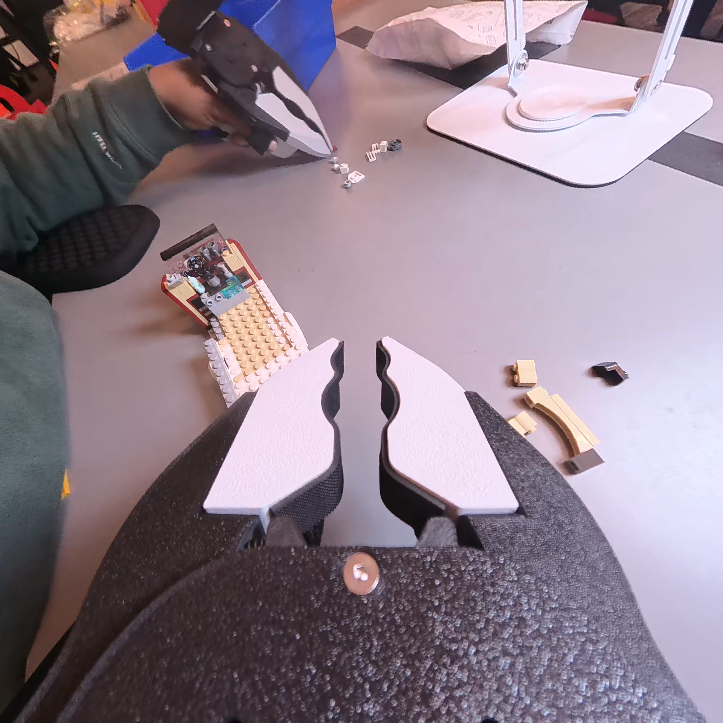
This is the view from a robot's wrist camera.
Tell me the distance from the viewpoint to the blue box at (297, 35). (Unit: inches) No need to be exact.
17 in
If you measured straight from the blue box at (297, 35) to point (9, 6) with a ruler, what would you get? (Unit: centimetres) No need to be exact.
299 cm
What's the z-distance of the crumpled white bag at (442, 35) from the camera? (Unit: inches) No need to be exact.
15 in
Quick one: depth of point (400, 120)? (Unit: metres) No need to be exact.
0.38 m
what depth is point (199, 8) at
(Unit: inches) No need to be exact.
10 in
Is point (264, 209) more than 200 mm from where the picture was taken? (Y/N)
Y
